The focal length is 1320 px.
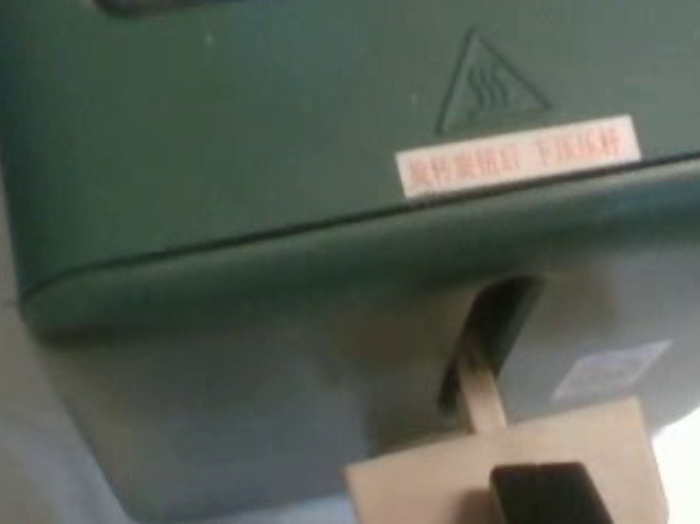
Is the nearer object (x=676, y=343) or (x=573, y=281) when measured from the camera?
(x=573, y=281)

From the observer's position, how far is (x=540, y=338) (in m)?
0.208

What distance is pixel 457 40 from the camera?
17.3 centimetres

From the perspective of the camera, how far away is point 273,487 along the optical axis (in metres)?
0.280

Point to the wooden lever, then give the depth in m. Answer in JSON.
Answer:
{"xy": [435, 494], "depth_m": 0.195}

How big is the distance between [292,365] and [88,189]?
0.044 metres

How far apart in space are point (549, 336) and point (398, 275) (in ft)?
0.159

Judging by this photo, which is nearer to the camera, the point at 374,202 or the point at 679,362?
the point at 374,202

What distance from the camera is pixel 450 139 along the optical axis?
168mm

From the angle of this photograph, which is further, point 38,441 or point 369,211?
point 38,441

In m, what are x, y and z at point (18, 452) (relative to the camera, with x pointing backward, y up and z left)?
(-0.308, -0.045, 0.078)

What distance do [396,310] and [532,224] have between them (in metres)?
0.022

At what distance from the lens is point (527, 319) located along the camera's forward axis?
0.196 m

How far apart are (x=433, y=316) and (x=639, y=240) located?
0.029m

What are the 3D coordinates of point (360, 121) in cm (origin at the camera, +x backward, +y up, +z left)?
(-16.8, 1.8, -0.1)

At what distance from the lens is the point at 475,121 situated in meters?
0.169

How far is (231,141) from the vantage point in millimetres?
166

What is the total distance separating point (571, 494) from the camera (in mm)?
164
